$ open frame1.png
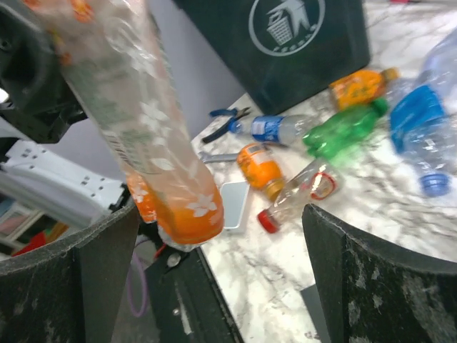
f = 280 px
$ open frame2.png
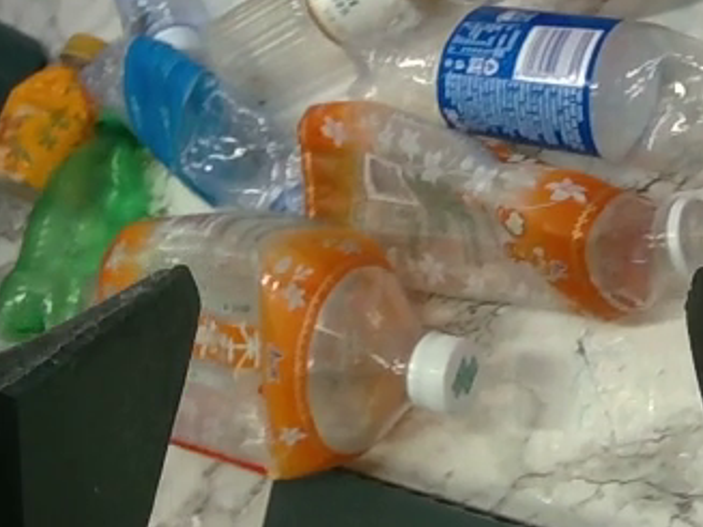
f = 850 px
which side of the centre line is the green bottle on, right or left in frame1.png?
right
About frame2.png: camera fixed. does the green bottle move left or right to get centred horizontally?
right
